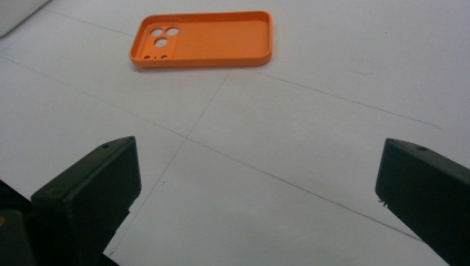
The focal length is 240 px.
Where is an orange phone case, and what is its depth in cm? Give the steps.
Position in the image: (206, 39)
Endpoints: (133, 42), (271, 37)
Apparent size = sqrt((271 - 133)^2 + (42 - 37)^2) = 138 px
Physical size: about 15.8 cm
Distance = focal length * physical size / apparent size = 240 * 15.8 / 138 = 27.5 cm
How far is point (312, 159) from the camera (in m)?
0.195
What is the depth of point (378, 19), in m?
0.258
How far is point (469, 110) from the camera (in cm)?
19.7
